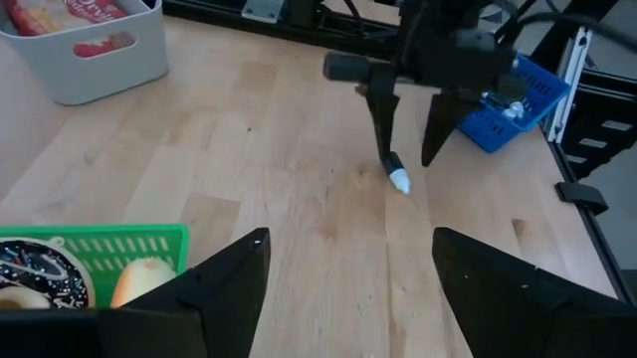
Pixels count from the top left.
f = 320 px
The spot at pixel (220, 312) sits 0.067 m from the camera.
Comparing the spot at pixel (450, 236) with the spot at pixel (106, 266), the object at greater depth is the spot at pixel (106, 266).
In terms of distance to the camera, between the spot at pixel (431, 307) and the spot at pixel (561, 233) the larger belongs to the spot at pixel (561, 233).
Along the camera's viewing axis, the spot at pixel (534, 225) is 0.342 m out.
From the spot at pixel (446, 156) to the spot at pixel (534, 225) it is 0.118 m.
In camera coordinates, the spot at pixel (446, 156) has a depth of 0.381 m.
